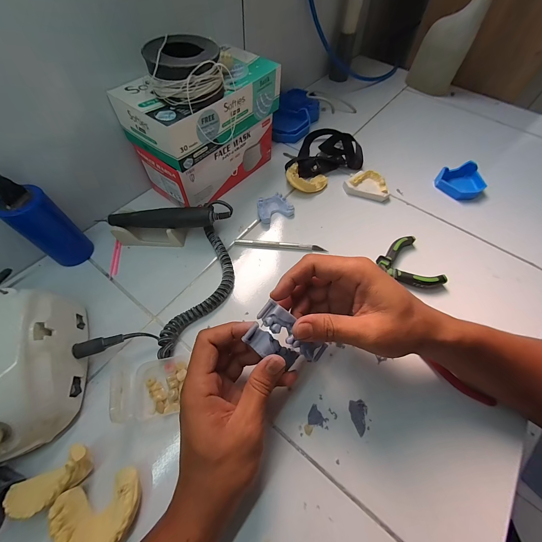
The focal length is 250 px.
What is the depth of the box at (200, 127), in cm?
34.8
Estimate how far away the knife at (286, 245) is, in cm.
36.8
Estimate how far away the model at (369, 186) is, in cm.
43.5
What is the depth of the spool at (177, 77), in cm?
28.6
